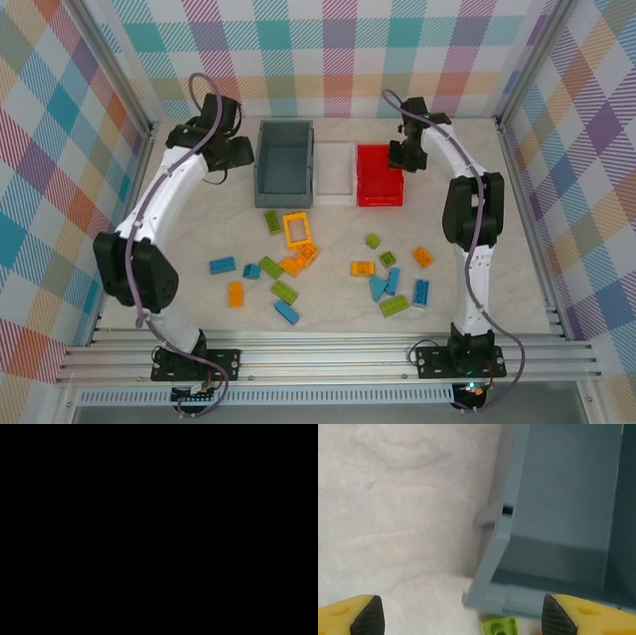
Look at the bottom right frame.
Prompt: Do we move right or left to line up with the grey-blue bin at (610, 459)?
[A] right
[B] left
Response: A

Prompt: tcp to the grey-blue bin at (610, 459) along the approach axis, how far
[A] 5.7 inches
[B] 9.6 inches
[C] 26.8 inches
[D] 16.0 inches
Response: B

